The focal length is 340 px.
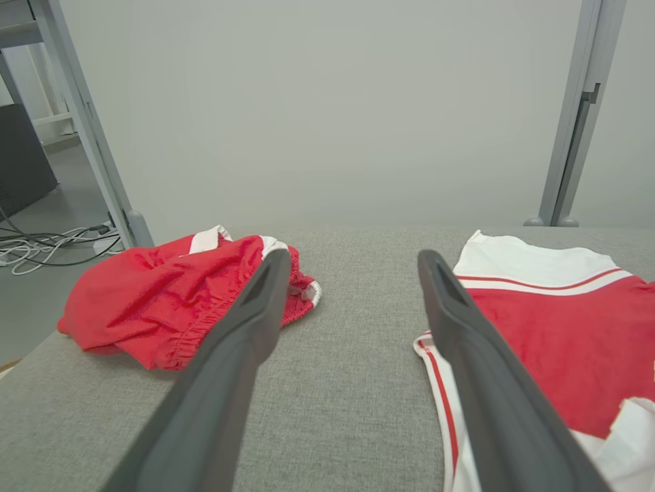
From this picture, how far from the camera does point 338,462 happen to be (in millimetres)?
187

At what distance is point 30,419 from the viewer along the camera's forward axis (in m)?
0.249

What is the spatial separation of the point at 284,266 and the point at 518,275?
0.872 feet

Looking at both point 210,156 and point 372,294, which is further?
point 210,156

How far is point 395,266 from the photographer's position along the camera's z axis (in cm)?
34.1

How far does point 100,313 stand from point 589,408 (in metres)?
0.340

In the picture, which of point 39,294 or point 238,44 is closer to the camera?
point 238,44

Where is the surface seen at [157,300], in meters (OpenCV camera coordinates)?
(-0.134, 0.043, 0.279)

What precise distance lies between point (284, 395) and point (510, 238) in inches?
11.37

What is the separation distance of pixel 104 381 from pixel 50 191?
2.046 m

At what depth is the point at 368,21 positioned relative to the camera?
56.3cm

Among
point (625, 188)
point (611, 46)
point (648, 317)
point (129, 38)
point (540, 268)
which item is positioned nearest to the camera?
point (648, 317)

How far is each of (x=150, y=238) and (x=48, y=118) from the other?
262.5cm

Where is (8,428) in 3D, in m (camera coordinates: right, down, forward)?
(-0.224, 0.128, 0.246)

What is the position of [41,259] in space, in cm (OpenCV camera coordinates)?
(-101.0, 4.7, 125.4)

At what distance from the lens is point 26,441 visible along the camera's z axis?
0.766 ft

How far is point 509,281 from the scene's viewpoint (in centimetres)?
27.3

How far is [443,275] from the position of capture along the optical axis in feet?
0.298

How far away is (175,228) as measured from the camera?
90.9 cm

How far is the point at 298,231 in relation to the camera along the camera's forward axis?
0.452 m

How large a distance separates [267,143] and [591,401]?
0.688 m

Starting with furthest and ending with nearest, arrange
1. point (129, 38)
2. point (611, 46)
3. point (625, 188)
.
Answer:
point (129, 38) → point (625, 188) → point (611, 46)

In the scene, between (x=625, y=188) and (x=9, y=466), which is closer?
(x=9, y=466)
